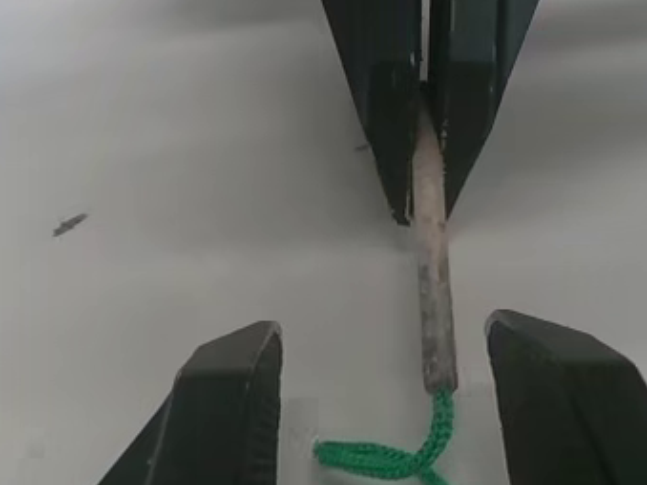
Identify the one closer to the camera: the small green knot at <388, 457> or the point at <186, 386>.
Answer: The nearer one is the point at <186, 386>.
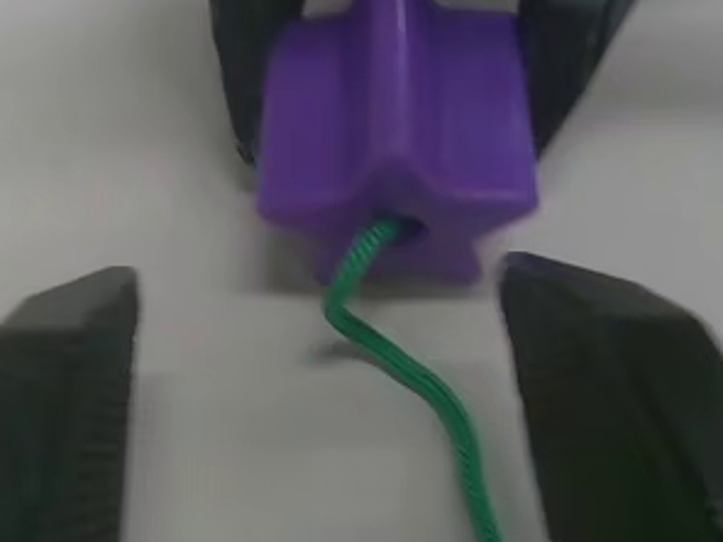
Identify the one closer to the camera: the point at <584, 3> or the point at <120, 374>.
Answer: The nearer one is the point at <120, 374>.
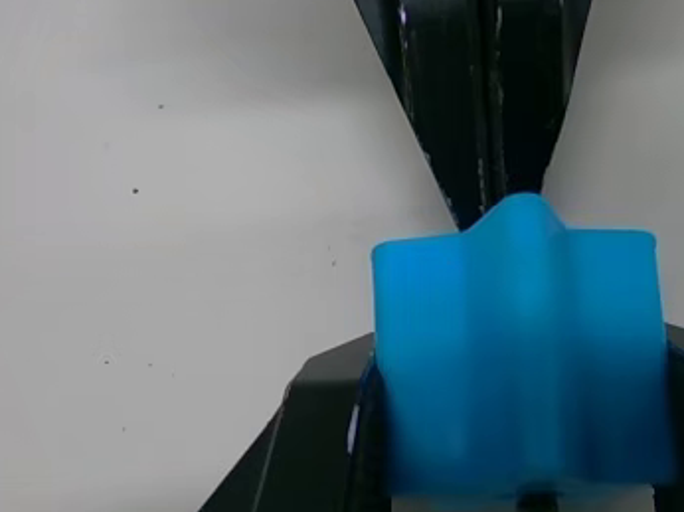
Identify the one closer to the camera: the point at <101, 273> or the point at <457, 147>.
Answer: The nearer one is the point at <457, 147>.
